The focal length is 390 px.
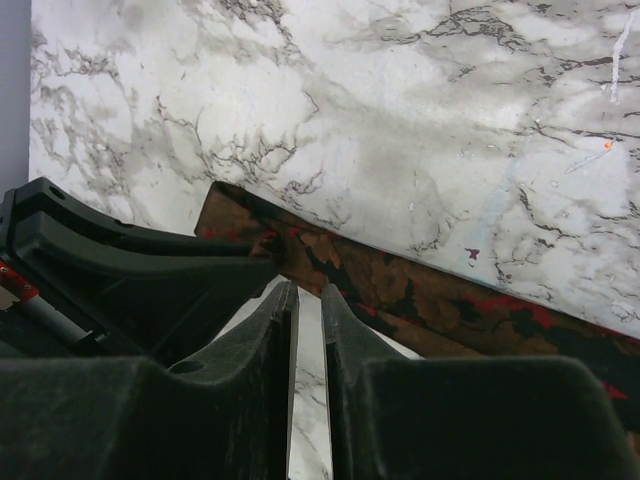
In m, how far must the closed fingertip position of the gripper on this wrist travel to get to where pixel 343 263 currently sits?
0.067

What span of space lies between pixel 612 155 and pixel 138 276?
0.659ft

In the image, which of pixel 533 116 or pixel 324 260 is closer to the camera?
pixel 533 116

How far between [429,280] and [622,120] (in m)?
0.099

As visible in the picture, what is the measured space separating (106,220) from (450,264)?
0.567ft

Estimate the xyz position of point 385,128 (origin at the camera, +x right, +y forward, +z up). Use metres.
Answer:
(0.033, 0.204, 0.060)

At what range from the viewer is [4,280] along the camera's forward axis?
0.138 metres

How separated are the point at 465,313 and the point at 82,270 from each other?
0.165 metres

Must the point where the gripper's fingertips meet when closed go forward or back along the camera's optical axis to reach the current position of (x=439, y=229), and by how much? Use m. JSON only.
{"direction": "forward", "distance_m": 0.046}

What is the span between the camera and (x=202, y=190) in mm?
295

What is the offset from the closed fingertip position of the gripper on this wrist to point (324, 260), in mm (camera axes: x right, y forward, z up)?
(7, 71, 10)

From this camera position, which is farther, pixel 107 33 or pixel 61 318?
pixel 107 33

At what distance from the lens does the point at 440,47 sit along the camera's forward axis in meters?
0.183

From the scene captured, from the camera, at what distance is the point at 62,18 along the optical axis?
0.380 m

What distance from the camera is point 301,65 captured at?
228mm

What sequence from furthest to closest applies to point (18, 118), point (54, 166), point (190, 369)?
point (18, 118) > point (54, 166) > point (190, 369)

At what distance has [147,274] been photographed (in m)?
0.173

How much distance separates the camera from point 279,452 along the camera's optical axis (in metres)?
0.097

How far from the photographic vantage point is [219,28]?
262 millimetres

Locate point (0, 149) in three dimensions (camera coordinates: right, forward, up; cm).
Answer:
(-40.7, 48.9, 11.8)

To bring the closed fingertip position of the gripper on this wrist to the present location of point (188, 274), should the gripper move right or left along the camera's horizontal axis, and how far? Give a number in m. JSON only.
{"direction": "left", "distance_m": 0.060}

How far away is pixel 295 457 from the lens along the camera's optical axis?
11.02 inches

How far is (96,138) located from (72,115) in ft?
0.175

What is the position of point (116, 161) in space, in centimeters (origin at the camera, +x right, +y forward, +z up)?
(-19.1, 35.9, 7.5)

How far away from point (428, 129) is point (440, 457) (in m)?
0.183

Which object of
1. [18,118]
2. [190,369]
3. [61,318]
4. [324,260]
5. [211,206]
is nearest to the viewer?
[190,369]

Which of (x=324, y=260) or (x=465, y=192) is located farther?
(x=324, y=260)
